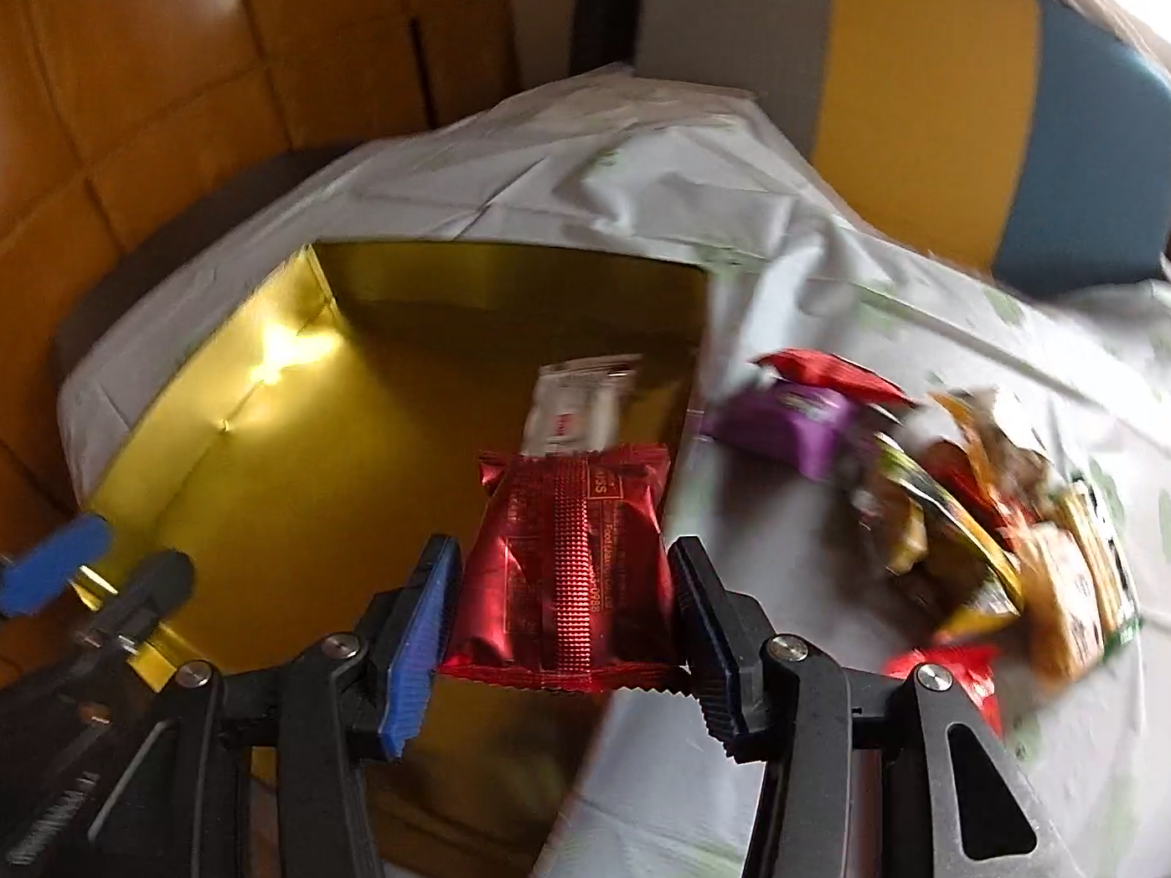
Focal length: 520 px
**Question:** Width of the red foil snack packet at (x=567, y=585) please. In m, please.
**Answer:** 0.043 m

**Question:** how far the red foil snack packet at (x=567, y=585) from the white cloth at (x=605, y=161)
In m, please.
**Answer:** 0.416 m

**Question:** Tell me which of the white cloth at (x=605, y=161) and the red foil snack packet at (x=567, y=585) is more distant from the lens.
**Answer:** The white cloth

